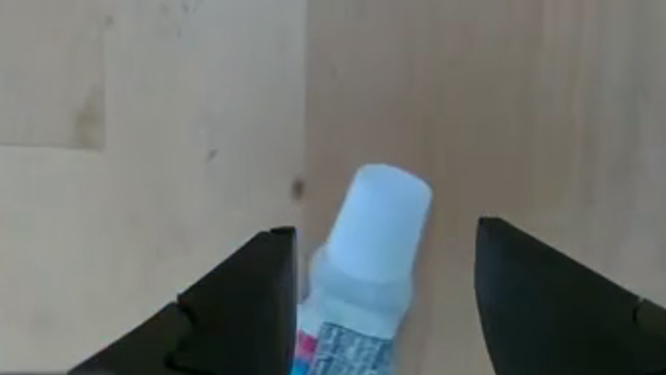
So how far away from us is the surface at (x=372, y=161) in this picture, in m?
approx. 0.132 m

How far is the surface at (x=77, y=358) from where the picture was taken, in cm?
approx. 15.8 cm

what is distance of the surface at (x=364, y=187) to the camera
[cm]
approx. 13.1 cm

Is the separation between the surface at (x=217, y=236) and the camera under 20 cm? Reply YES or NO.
YES

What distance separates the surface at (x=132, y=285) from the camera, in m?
approx. 0.150 m

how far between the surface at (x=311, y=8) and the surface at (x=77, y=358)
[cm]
approx. 10.2 cm

